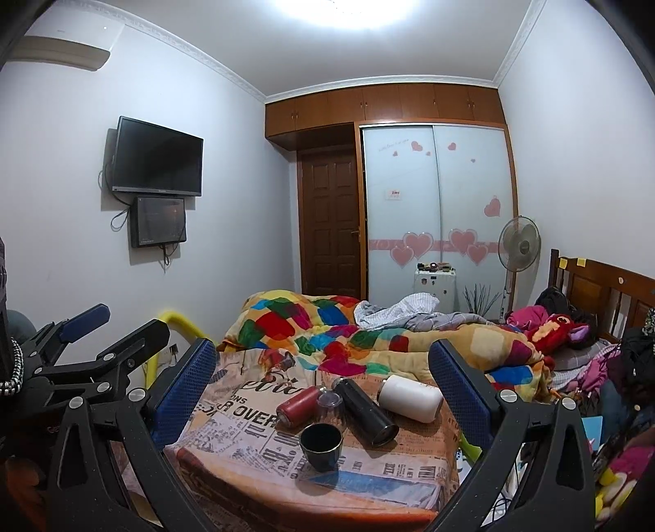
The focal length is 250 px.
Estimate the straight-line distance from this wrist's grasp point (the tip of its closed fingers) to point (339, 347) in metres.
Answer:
0.885

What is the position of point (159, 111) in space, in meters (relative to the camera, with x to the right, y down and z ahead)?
(-1.051, -1.052, 1.171)

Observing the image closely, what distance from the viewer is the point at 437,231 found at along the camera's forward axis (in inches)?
83.96

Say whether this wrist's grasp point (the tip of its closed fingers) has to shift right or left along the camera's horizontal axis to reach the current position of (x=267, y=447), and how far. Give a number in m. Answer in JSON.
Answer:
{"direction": "left", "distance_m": 0.109}

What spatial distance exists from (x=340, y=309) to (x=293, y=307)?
26.9 centimetres

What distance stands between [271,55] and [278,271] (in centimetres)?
230.3

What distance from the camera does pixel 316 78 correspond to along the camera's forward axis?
202.1 cm

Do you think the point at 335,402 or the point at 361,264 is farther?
the point at 361,264

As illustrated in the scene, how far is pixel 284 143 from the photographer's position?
2.777 metres

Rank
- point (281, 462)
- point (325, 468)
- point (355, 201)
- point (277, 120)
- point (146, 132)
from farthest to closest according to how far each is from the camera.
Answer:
point (355, 201), point (277, 120), point (146, 132), point (281, 462), point (325, 468)

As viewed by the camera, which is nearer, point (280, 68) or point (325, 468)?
point (325, 468)

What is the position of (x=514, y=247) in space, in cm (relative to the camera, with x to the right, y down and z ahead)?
(143.5, -17.2, 145.0)

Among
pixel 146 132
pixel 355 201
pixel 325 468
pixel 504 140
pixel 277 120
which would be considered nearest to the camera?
pixel 325 468

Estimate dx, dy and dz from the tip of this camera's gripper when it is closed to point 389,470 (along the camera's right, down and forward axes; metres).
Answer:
(0.128, 0.328, 0.214)

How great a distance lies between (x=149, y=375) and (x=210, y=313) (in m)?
0.748

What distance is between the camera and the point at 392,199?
7.333 feet

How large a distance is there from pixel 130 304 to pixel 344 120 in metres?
2.382

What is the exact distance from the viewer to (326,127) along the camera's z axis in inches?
90.83

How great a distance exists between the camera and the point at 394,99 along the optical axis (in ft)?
6.525

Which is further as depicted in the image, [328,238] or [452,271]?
[328,238]

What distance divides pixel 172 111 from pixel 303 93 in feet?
4.961

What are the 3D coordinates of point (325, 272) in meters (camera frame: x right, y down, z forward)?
(0.073, 0.024, 3.199)

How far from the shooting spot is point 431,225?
214.3 centimetres

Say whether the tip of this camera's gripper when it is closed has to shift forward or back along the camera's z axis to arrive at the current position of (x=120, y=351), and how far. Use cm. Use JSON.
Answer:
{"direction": "back", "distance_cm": 3.0}

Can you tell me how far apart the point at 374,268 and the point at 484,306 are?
116.5cm

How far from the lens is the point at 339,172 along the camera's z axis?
2937 mm

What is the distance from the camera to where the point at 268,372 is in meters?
0.801
